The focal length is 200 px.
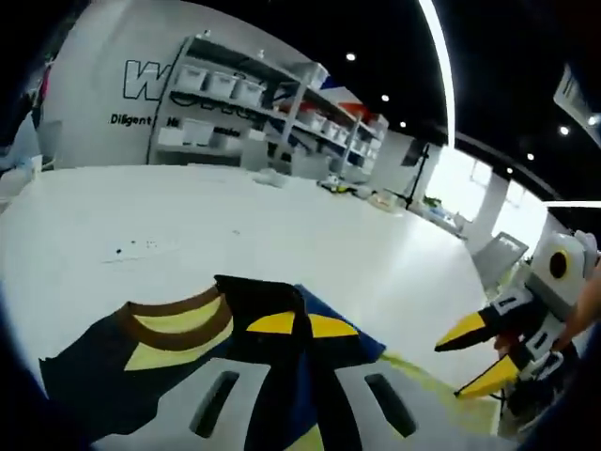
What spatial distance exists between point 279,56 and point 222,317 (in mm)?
3304

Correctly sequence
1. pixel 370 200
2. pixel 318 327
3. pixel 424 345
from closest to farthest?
pixel 318 327 → pixel 424 345 → pixel 370 200

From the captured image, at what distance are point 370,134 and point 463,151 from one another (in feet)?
9.58

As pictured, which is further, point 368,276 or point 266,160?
point 266,160

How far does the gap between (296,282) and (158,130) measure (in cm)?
183.2

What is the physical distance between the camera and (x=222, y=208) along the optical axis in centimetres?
45.6

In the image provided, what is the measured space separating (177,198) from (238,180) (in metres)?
0.34

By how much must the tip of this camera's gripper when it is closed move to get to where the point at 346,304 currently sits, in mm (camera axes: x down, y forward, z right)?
(68, 151, 66)

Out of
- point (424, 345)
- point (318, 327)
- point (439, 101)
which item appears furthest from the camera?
point (439, 101)

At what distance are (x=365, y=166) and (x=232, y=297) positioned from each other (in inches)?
190.49

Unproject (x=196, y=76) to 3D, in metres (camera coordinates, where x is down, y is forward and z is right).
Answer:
(-1.356, 1.241, -0.983)

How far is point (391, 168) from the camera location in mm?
5093

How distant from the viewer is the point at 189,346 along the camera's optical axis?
138mm

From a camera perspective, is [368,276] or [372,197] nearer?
[368,276]

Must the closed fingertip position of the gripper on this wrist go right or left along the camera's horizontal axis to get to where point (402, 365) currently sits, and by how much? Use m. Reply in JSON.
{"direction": "right", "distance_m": 0.123}

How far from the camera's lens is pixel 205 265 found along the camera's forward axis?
25.7cm

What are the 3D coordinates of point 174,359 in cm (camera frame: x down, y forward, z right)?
(11.9, 11.8, -11.6)

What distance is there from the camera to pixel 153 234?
267 millimetres

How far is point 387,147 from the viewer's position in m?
5.22

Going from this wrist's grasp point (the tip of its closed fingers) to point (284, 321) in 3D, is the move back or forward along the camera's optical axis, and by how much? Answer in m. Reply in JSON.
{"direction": "back", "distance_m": 0.030}

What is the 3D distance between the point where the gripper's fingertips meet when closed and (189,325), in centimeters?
12.9

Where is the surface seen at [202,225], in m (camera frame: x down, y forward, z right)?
(0.000, 0.354, -0.199)

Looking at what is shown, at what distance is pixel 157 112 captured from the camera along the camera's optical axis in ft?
4.90

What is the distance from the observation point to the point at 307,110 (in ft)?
10.04

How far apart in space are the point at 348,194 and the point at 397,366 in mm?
1125

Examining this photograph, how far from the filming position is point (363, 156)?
3917 millimetres

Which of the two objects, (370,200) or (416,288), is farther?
(370,200)
